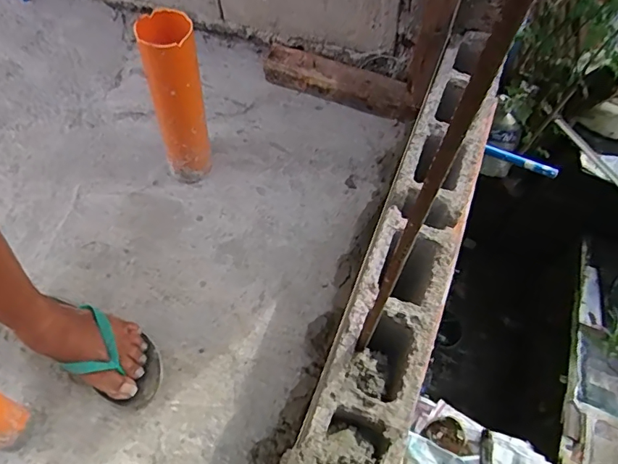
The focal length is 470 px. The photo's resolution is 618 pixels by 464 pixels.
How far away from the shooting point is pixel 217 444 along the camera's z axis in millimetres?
682

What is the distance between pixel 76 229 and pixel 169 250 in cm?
18.3

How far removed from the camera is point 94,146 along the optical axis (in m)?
0.94

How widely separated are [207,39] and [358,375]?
2.888ft

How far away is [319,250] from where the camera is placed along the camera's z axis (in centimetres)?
82.8

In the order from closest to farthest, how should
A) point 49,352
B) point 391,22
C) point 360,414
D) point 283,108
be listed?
1. point 360,414
2. point 49,352
3. point 391,22
4. point 283,108

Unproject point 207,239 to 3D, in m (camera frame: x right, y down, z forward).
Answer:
(-0.183, 0.013, 0.832)

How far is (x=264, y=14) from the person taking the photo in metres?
0.99

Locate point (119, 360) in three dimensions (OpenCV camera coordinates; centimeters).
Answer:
(-28.0, 18.9, 68.9)

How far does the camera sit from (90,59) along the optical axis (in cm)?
106.5

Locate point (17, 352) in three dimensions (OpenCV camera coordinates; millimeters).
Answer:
(-459, 189, 728)

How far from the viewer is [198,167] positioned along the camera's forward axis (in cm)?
86.2

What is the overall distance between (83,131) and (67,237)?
0.859ft

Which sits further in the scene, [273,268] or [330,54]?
[330,54]

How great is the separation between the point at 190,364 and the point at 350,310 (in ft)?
1.04

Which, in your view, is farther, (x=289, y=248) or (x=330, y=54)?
(x=330, y=54)

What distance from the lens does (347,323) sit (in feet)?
1.76

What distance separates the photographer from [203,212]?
0.86m

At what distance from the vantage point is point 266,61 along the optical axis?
995 mm

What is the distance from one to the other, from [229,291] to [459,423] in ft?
5.64

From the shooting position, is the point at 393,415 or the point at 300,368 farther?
the point at 300,368

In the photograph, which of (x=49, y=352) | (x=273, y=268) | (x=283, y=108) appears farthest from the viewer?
(x=283, y=108)

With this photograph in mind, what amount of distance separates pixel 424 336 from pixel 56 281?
622 millimetres
